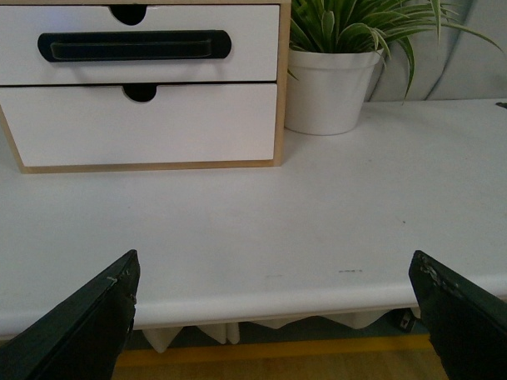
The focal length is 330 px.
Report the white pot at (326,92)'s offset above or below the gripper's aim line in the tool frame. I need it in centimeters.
Down: 6.2 cm
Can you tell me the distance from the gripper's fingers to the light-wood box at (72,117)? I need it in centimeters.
Around 37.6 cm
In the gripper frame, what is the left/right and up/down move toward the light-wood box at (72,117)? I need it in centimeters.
Left: 21.0 cm, down: 5.9 cm
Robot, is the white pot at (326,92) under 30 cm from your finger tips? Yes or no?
No
